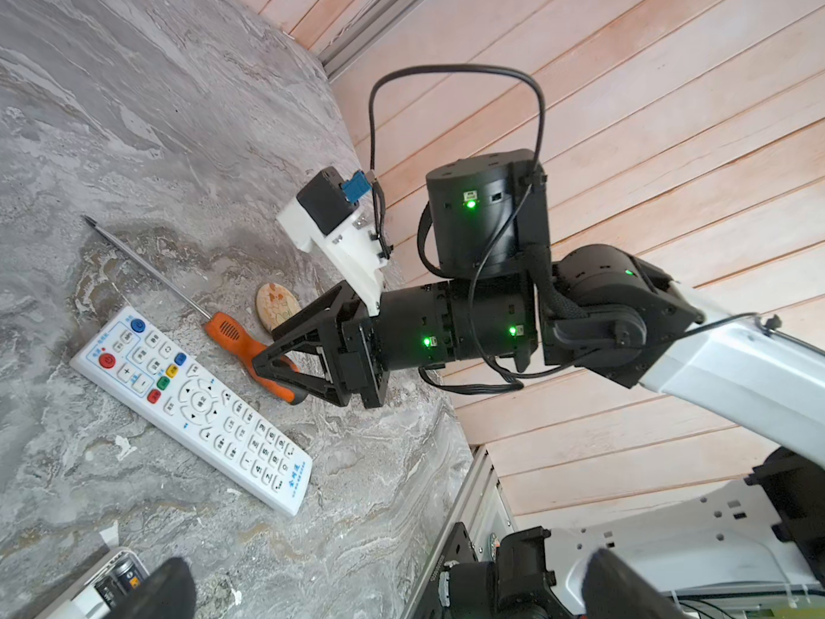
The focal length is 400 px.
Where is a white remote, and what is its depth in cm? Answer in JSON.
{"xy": [136, 364], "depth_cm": 25.1}
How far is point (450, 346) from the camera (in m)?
0.282
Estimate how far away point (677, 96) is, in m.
0.560
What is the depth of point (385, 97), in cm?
72.3
